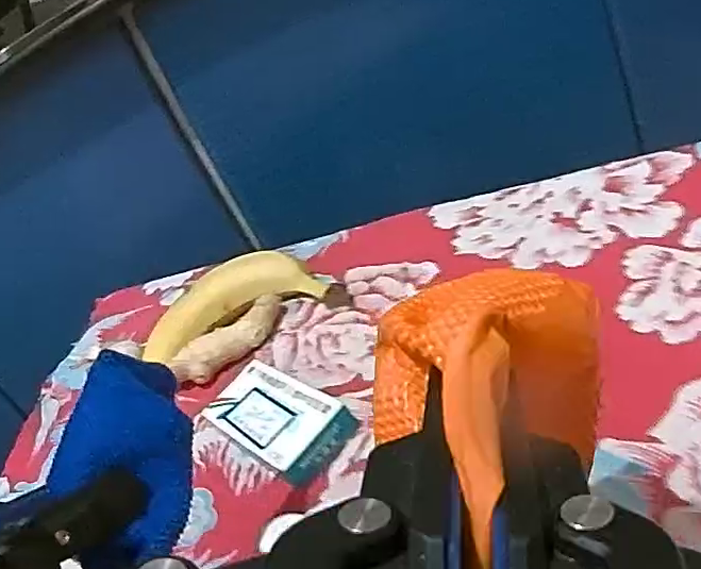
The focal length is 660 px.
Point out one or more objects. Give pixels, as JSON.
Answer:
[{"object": "orange mesh wrap", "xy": [493, 365]}]

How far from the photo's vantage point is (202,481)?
14.54 inches

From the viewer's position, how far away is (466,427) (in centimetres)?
9.5

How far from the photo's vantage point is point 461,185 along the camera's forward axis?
719 mm

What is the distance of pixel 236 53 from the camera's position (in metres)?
0.60

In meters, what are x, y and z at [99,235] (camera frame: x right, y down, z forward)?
(-0.271, -0.046, 0.663)

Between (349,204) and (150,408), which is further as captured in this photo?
(349,204)

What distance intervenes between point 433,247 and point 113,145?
0.36m

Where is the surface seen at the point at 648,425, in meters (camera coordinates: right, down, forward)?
(0.128, 0.065, 0.262)

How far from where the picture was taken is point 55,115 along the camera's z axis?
591 mm

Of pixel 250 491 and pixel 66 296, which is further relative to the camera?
pixel 66 296

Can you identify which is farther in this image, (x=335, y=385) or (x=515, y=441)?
(x=335, y=385)

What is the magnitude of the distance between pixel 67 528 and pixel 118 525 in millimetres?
22

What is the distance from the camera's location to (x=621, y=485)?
0.809 feet

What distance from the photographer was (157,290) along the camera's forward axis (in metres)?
0.59

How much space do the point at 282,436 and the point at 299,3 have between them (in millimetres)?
424

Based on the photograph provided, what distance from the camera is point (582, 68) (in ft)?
2.20

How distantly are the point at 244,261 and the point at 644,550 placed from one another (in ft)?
1.40
